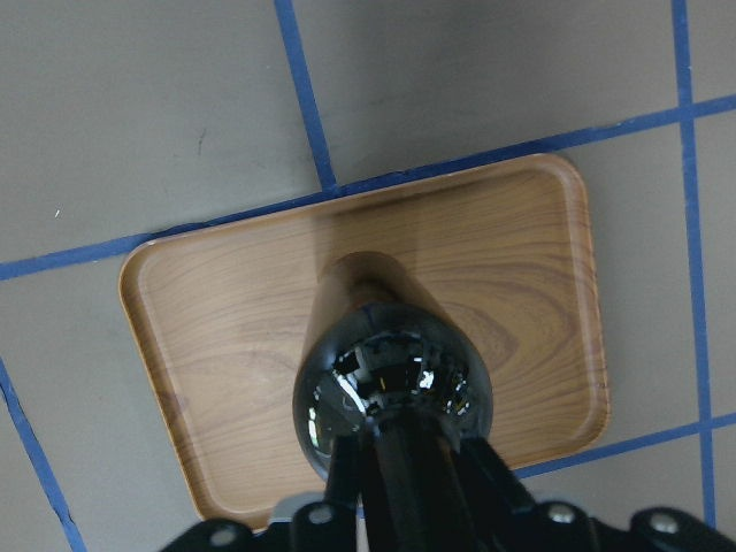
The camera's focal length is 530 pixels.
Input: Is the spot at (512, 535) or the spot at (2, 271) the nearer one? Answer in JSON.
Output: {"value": "spot at (512, 535)"}
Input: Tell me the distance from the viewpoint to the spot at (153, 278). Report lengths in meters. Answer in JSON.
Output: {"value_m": 0.348}
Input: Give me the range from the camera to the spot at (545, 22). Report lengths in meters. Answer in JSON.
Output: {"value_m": 0.334}
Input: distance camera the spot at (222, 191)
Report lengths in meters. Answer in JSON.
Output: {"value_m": 0.341}
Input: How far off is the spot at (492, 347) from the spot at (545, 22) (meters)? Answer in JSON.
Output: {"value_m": 0.217}
